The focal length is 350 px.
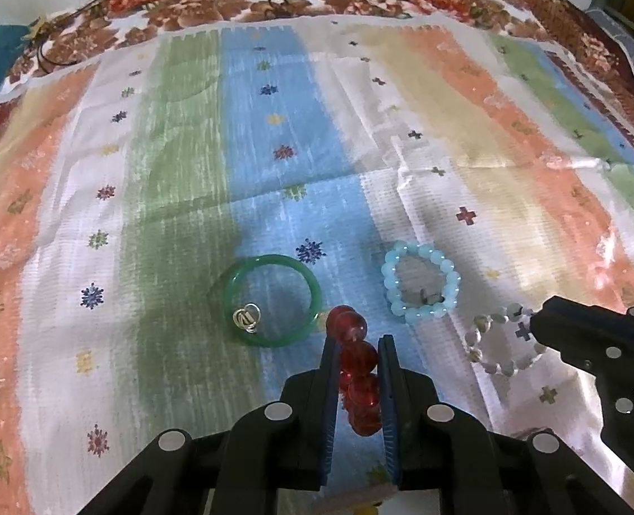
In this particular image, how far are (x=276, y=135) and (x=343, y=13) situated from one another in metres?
0.396

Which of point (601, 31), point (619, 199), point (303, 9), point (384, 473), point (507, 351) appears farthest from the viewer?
point (601, 31)

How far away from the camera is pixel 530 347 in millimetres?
224

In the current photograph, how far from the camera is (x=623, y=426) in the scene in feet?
0.210

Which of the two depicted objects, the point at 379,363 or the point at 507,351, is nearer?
the point at 379,363

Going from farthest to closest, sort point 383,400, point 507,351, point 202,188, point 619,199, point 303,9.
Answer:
1. point 303,9
2. point 619,199
3. point 202,188
4. point 507,351
5. point 383,400

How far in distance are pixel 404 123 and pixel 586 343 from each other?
1.011ft

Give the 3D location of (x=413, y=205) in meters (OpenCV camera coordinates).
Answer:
(0.084, -0.046, 0.290)

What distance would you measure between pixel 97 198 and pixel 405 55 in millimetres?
460

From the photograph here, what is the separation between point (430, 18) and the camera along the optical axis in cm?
54.7

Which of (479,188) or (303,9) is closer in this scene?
(479,188)

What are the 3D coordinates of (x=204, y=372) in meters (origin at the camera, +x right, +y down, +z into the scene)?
(-0.077, 0.076, 0.214)

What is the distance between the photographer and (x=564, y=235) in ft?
0.946

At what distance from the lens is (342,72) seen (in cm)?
40.2

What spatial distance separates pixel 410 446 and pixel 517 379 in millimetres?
200

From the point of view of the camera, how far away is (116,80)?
388 millimetres

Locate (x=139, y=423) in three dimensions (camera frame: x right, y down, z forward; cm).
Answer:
(-12.1, 10.7, 18.7)

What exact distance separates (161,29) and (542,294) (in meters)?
0.697

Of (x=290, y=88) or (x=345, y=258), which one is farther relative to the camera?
(x=290, y=88)

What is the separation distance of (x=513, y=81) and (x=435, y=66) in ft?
0.510

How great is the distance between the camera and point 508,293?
250mm

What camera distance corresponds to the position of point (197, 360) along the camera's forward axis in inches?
8.60

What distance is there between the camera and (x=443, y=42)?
0.500m
